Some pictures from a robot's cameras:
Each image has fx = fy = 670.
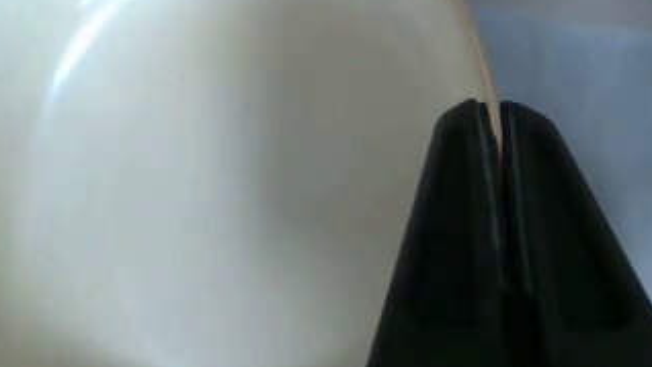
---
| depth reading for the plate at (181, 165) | 18.4 centimetres |
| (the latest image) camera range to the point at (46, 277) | 18.6 centimetres |
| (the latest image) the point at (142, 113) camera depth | 18.5 centimetres |
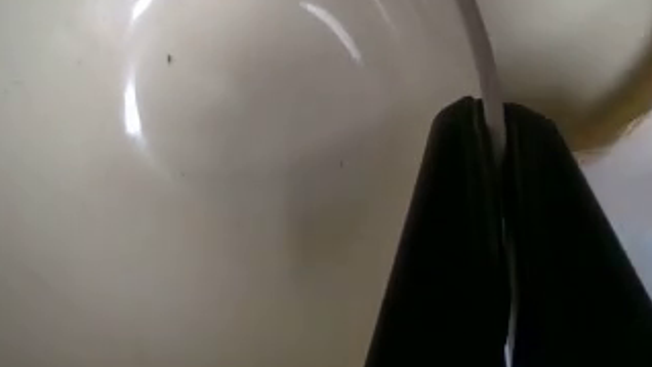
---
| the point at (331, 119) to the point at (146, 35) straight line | 5.3 centimetres |
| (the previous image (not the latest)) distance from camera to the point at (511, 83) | 82.0 centimetres |
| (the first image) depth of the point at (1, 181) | 18.3 centimetres |
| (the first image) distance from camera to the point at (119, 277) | 18.7 centimetres |
